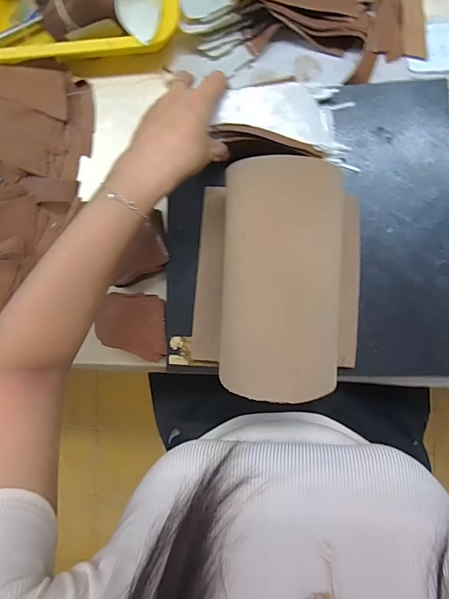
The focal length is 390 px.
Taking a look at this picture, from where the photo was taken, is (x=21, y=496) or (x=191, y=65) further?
(x=191, y=65)

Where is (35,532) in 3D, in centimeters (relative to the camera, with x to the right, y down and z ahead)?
(-10.9, 13.3, 24.3)

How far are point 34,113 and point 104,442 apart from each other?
1.072 meters

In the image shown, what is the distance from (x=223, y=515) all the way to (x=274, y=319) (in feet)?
0.438

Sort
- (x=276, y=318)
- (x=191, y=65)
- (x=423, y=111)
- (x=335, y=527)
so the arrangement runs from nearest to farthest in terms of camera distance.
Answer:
(x=335, y=527), (x=276, y=318), (x=423, y=111), (x=191, y=65)

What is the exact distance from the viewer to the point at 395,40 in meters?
0.398

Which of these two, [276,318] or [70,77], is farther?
[70,77]

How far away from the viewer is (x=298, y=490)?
0.831 feet

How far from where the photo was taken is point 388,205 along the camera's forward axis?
390mm

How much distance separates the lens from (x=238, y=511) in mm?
241

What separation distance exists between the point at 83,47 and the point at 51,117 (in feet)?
0.285

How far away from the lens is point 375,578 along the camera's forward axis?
0.209 metres

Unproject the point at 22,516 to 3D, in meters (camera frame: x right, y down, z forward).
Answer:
(-0.114, 0.121, 0.238)

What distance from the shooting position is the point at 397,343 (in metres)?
0.394

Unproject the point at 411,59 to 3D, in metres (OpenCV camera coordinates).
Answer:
(0.204, -0.261, 0.397)

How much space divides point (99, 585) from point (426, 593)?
0.163m

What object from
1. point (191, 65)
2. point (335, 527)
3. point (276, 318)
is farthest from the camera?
point (191, 65)

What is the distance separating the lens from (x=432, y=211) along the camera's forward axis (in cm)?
38.2

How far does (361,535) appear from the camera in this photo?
8.99 inches

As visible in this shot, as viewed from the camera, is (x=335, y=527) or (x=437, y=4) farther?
(x=437, y=4)

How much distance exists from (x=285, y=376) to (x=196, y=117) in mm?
222

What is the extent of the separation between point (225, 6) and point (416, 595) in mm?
505

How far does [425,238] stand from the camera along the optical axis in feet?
1.261
